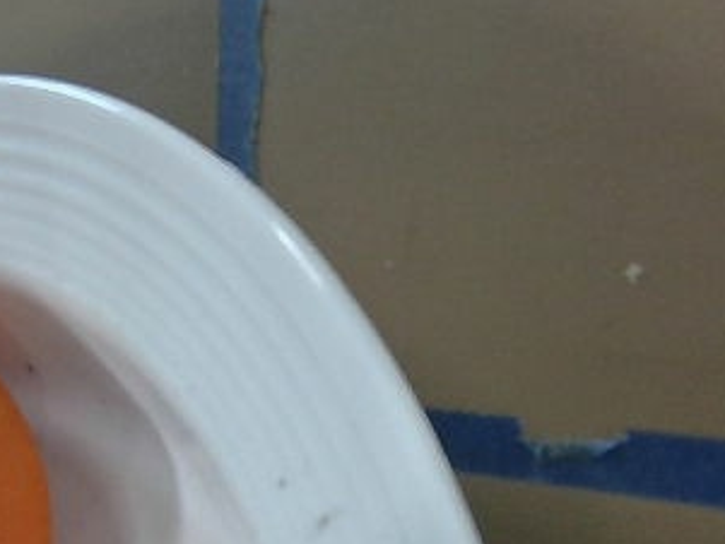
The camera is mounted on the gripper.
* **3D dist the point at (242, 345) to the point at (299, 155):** 69 millimeters.
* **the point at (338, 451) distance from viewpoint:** 128 millimeters.
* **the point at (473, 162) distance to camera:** 181 millimeters.
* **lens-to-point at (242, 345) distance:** 133 millimeters.
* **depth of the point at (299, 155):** 196 millimeters.
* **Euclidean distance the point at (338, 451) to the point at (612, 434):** 59 millimeters.
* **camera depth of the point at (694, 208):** 165 millimeters.
